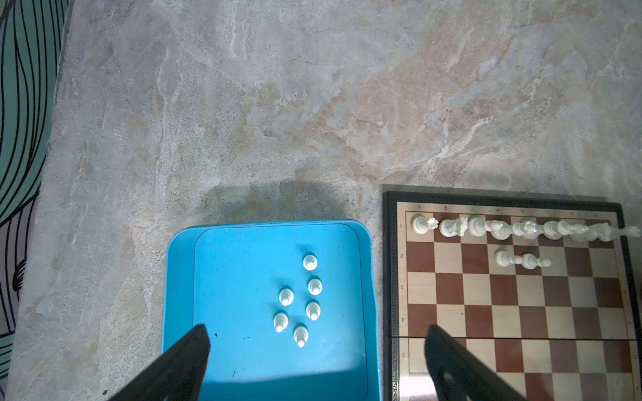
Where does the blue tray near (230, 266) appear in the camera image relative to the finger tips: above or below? The blue tray near (230, 266) appears above the finger tips in the camera image.
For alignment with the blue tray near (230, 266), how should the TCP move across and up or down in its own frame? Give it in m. The gripper should go 0.092 m left and 0.080 m down.
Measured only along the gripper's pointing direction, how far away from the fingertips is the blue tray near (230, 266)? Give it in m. 0.135 m ahead.
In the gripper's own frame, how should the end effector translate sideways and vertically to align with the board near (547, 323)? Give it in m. The in-plane displacement from the gripper axis to the board near (547, 323) amounts to 0.255 m right and 0.130 m down.
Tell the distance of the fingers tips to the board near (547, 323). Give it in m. Around 0.304 m, I'd say.
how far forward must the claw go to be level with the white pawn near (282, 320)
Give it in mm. Looks like 103 mm.
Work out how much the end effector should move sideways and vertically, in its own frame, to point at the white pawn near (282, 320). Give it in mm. It's 35 mm left and 122 mm down.
